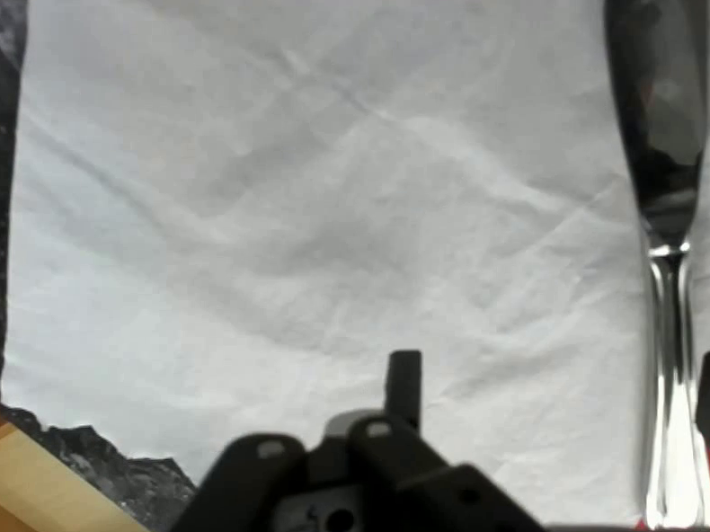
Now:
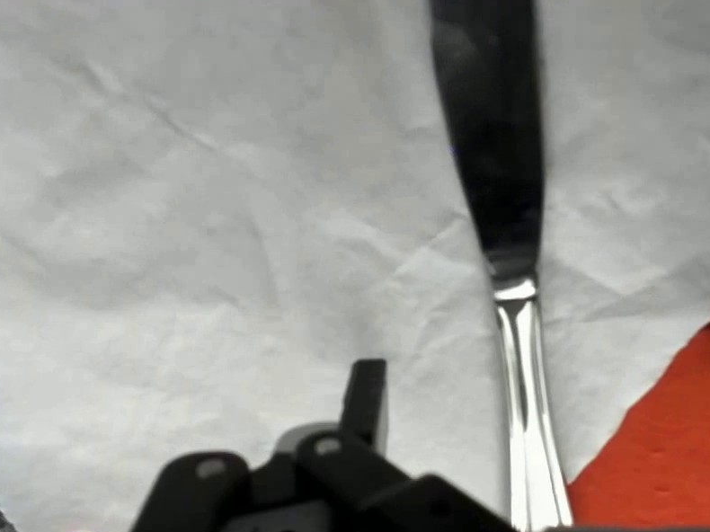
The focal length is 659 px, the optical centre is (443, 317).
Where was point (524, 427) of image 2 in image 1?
[668, 383]
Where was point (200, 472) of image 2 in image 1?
on the gripper
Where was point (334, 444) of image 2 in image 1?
on the gripper
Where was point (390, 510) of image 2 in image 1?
on the gripper
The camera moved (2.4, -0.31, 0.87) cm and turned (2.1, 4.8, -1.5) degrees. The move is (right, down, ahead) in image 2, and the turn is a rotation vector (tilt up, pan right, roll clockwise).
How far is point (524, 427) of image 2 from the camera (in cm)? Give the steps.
In image 1: (668, 383)
Lens distortion: small
Corrected for the turn = (668, 383) rotated by (-2.1, -4.8, 1.5) degrees = (607, 411)
Parallax in x = 607 - 524 = 83 px
Pixels from centre = 607 - 443 = 164 px
Depth = (focal length * move right - pixels from centre * move ahead) / parallax = (659 * 2.4 - 164 * 0.87) / 83 = (1581.6 - 142.68) / 83 = 1438.92 / 83 = 17.3 cm
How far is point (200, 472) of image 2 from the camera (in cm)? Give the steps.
In image 1: it moves with the camera, so can't triangulate
Estimated depth ~ 10.4 cm
